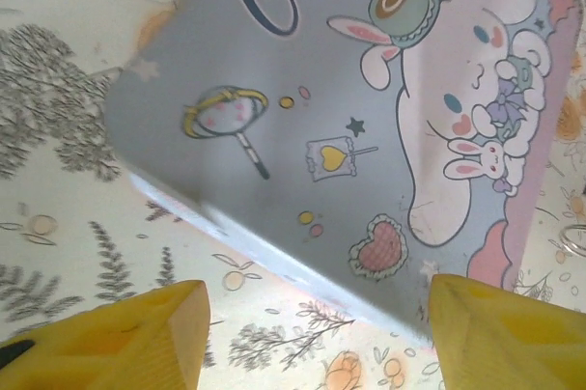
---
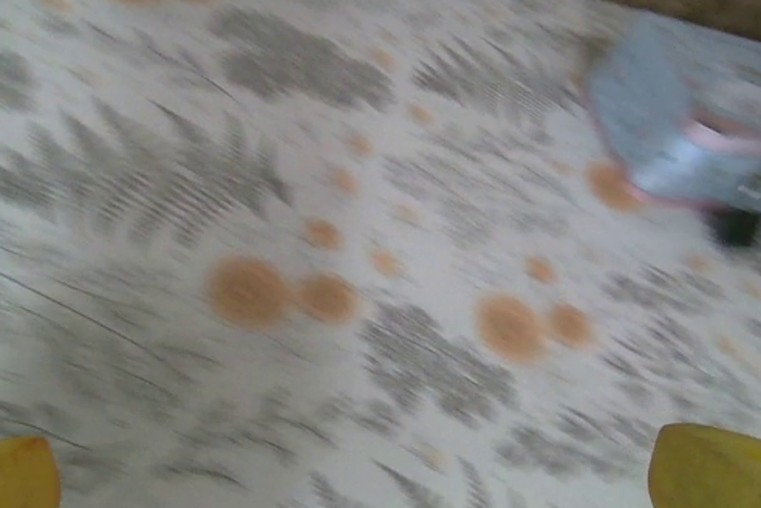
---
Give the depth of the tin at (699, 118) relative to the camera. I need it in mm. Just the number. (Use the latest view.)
387
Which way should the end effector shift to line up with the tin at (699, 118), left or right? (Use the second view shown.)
right
